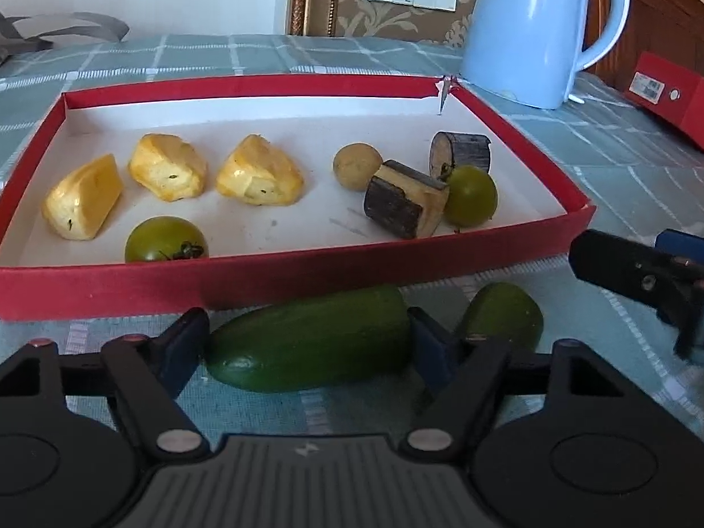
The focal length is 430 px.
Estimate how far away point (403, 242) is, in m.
0.17
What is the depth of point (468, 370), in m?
0.08
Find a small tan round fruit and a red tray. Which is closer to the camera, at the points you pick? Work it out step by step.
Small tan round fruit: at (356, 160), depth ≈ 24.6 cm
Red tray: at (254, 284), depth ≈ 16.7 cm
Compare the depths: 16.7 < 24.6
Closer to the camera: red tray
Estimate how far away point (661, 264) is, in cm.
9.7
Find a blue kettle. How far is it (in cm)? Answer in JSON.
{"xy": [534, 16], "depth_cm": 41.8}
